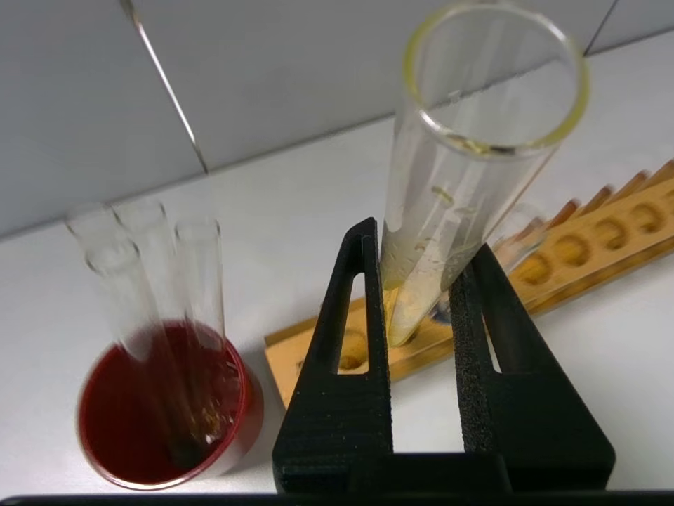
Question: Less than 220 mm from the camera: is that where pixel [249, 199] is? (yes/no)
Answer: no

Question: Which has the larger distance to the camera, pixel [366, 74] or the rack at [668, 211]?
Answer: pixel [366, 74]

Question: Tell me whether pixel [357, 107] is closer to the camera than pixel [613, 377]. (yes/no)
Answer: no

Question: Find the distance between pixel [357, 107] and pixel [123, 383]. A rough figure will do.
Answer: about 278 mm

